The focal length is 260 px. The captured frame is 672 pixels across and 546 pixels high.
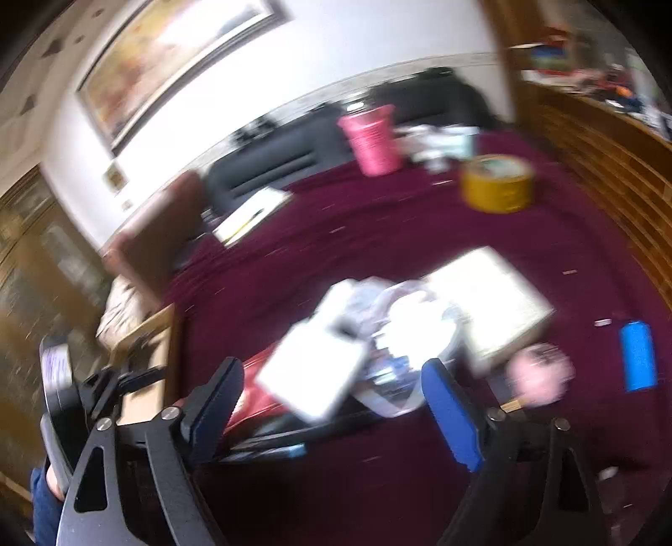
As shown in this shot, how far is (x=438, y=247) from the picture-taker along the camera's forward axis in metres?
0.31

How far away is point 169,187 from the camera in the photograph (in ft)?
4.70

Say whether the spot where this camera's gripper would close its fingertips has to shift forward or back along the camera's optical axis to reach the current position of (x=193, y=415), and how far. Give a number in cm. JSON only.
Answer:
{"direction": "back", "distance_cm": 6.0}

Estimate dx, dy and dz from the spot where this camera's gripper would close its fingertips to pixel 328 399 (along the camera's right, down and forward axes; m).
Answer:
(-0.004, 0.047, 0.055)

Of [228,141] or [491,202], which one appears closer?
[491,202]

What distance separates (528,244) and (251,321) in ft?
1.29

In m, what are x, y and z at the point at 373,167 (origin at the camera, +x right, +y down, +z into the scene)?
(0.089, -0.264, 0.508)

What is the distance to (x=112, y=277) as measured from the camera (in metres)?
2.47

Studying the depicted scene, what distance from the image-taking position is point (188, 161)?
1.63 metres

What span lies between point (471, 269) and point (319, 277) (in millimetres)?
211

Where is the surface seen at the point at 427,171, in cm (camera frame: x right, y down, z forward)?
(19.2, -23.7, 45.2)

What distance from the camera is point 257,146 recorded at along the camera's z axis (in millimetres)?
1381

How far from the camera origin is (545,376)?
13.4 centimetres

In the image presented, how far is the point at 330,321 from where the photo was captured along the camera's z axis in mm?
273

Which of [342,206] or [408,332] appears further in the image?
[342,206]

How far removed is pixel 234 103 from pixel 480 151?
164.9 centimetres

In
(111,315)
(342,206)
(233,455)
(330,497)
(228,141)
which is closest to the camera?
(330,497)

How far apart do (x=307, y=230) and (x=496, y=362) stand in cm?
38.8

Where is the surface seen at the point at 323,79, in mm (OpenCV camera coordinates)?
(-52, -1309, 1212)

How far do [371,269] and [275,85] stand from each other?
1.63 meters

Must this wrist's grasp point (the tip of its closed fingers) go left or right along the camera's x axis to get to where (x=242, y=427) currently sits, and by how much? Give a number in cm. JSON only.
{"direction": "left", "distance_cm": 8.5}

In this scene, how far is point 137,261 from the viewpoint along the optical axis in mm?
1150

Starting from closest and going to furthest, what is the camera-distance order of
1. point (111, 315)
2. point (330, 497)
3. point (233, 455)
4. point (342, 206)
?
point (330, 497) → point (233, 455) → point (342, 206) → point (111, 315)

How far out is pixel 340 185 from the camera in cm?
55.2

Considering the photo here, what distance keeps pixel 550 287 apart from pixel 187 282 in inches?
26.46

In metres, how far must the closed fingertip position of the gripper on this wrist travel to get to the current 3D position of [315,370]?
0.08

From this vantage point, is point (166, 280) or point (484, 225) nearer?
point (484, 225)
